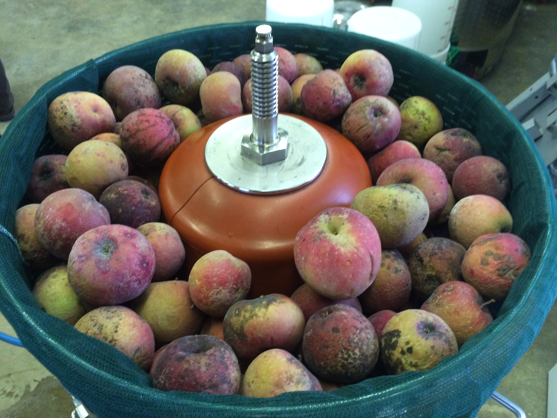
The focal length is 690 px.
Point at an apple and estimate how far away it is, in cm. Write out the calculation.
Pixel: (337, 253)
Endpoints: (335, 299), (341, 207)
Apparent size = √((341 − 335)² + (299 − 207)²) = 92 px
Physical size ≈ 8.3 cm
Distance = focal length × physical size / apparent size = 690 × 8.3 / 92 = 62.3 cm
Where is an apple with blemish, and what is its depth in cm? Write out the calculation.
Pixel: (110, 265)
Endpoints: (70, 280), (151, 249)
Apparent size = √((151 − 70)² + (280 − 249)²) = 87 px
Physical size ≈ 8.0 cm
Distance = focal length × physical size / apparent size = 690 × 8.0 / 87 = 63.4 cm
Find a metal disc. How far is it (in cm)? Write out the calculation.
Pixel: (272, 173)
Endpoints: (205, 158), (326, 156)
Apparent size = √((326 − 205)² + (158 − 156)²) = 121 px
Physical size ≈ 13.2 cm
Distance = focal length × physical size / apparent size = 690 × 13.2 / 121 = 75.3 cm
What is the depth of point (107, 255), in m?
0.630
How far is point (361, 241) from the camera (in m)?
0.617
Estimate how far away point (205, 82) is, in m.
0.839
